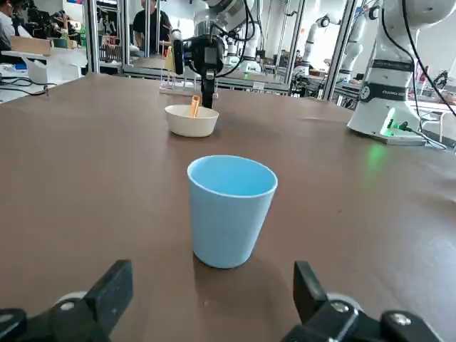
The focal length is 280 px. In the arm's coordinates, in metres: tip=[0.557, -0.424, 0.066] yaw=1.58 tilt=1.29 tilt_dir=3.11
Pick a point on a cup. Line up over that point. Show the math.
Cup: pixel (229, 211)
Going straight down, the gripper lands: below the image
Gap right in the image ≈ 0.008 m
Gap up in the image ≈ 0.056 m
Image right, in the arm's axes = (cos(yaw), sin(yaw)) = (cos(1.58), sin(1.58)) = (-0.009, 1.000)
Image up, in the arm's axes = (-sin(yaw), cos(yaw)) = (-1.000, -0.009)
Move = gap right × image right + gap up × image up = 0.008 × (-0.009, 1.000) + 0.056 × (-1.000, -0.009) = (-0.056, 0.007) m
New position = tip + move = (0.557, -0.424) + (-0.056, 0.007) = (0.501, -0.417) m
Distance to move = √((-0.056)² + 0.007²) = 0.056 m
Lined up to begin with (within 0.02 m)? 0.056 ≥ 0.02, so no
